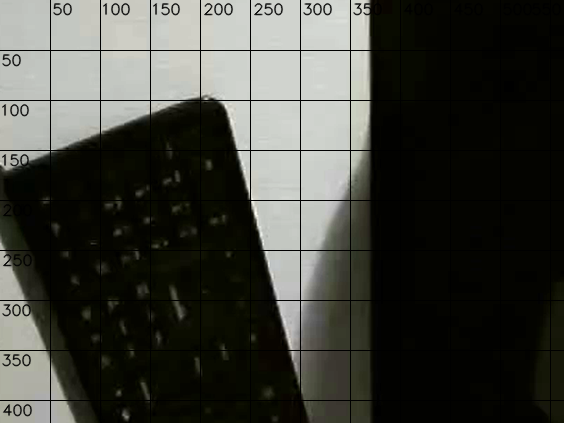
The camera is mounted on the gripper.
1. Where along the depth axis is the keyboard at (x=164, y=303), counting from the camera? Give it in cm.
64.7 centimeters.
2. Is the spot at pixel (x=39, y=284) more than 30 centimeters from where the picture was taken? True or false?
True.
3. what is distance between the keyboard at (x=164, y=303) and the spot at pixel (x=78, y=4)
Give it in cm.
19.8 centimeters.
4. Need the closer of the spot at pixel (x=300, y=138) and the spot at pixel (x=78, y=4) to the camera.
The spot at pixel (x=78, y=4).
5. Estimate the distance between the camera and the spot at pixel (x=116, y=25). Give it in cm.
57.2 centimeters.
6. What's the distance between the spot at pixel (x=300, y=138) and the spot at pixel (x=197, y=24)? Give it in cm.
10.3 centimeters.
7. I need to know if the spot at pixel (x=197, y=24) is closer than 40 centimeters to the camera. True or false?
False.
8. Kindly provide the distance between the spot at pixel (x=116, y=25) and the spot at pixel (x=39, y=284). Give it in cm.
16.9 centimeters.
